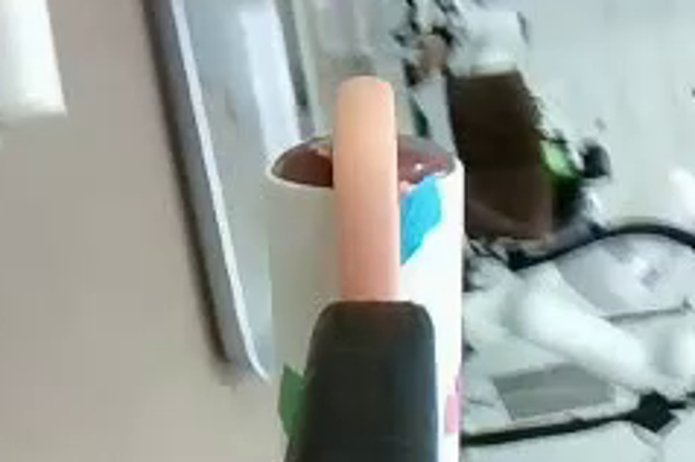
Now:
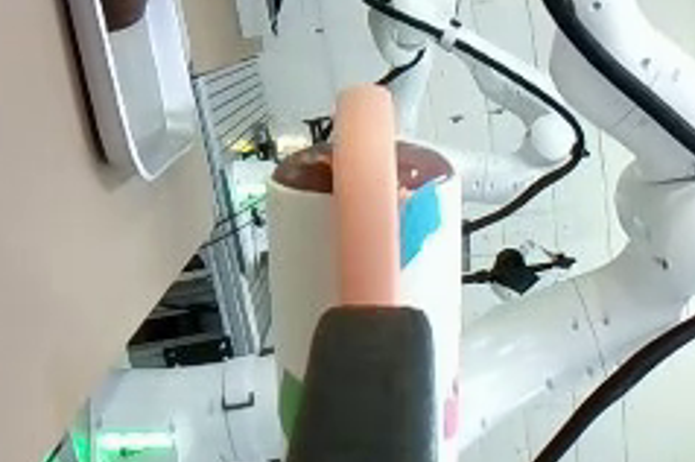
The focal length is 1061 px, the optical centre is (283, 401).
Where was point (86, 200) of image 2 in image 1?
[205, 393]
